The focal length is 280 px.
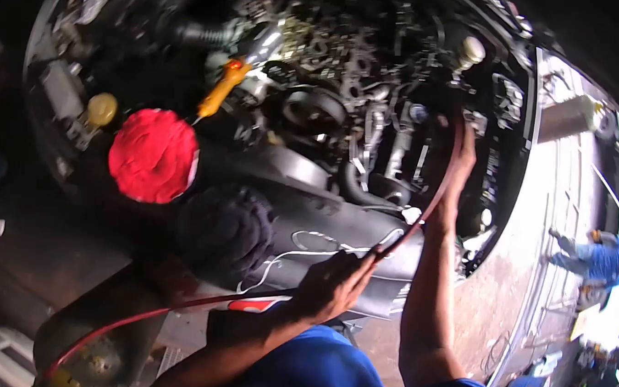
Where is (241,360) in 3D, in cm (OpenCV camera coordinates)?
(-8.6, 24.0, 34.5)

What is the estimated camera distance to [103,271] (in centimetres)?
118.7

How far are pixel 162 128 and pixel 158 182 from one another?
10.9 cm

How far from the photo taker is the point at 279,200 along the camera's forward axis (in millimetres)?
578

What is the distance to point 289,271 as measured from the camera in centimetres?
60.2

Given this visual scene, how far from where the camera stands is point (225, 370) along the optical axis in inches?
12.75

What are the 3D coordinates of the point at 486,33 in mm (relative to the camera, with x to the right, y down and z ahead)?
(594, -482, 668)

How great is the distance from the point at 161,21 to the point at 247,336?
63.4cm

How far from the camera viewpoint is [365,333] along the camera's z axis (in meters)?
1.752

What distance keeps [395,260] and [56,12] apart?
107.7cm

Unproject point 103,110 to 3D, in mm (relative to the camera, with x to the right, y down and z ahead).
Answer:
(-431, -176, 464)

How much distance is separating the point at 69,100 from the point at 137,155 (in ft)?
0.811

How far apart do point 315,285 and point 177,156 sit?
350mm

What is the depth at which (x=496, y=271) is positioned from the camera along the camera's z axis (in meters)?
2.212

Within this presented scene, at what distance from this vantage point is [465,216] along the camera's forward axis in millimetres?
767

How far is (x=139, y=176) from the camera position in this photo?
0.495 metres

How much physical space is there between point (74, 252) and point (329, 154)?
57.31 inches

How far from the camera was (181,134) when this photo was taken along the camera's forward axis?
1.612ft
